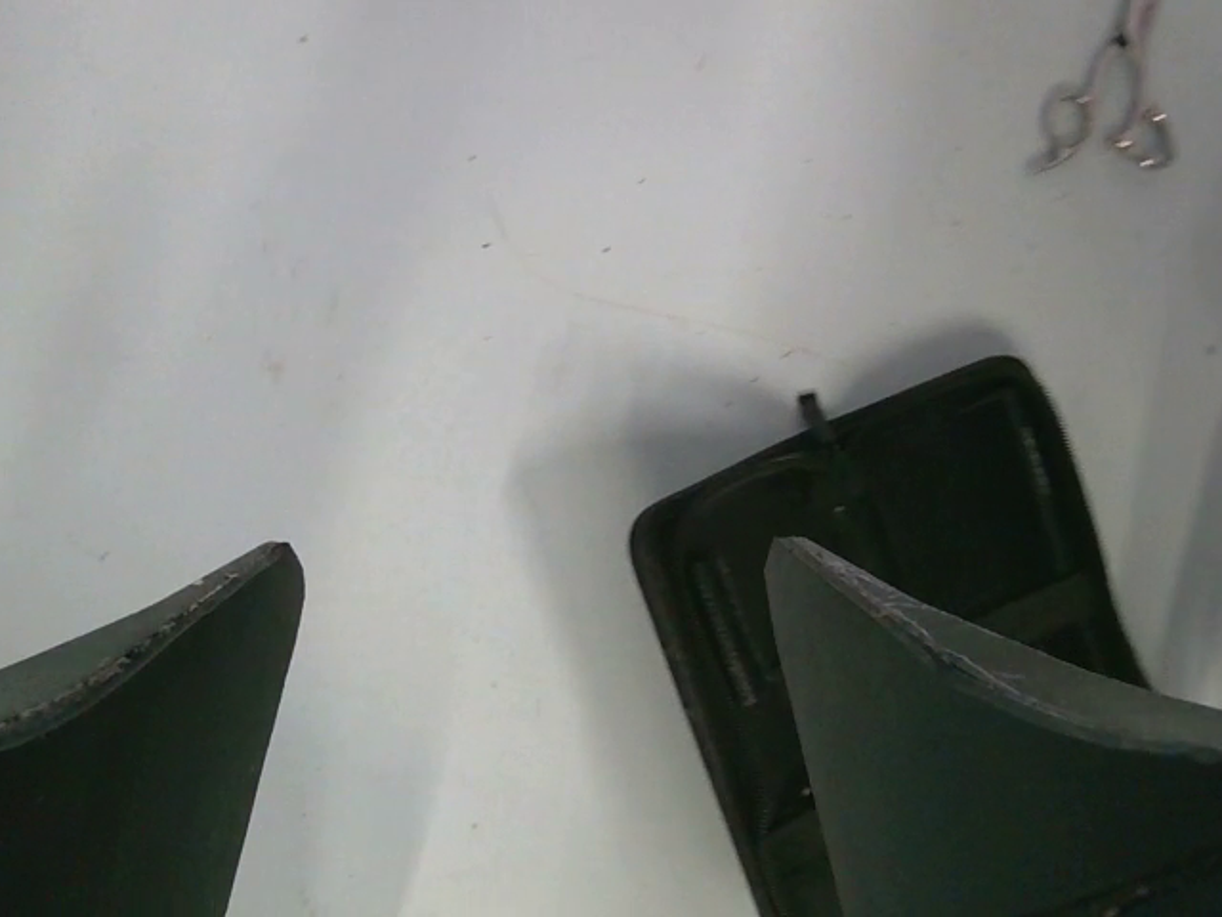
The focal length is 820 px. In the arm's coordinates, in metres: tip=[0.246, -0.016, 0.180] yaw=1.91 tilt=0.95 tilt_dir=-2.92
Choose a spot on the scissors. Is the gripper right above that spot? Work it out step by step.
Scissors: at (1144, 142)
Where the gripper would land: (467, 539)
Offset right in the picture ≈ 0.314 m
Offset up in the picture ≈ 0.182 m
Picture right, in the arm's axes = (cos(yaw), sin(yaw)) = (cos(1.91), sin(1.91)) = (-0.333, 0.943)
Picture up, in the arm's axes = (-sin(yaw), cos(yaw)) = (-0.943, -0.333)
Move = offset right * picture right + offset up * picture up = 0.314 * (-0.333, 0.943) + 0.182 * (-0.943, -0.333) = (-0.276, 0.235) m
Goal = tip + move = (0.246, -0.016) + (-0.276, 0.235) = (-0.030, 0.219) m
Distance to move = sqrt((-0.276)^2 + 0.235^2) = 0.362 m
Lined up (within 0.02 m)? 0.362 >= 0.02, so no
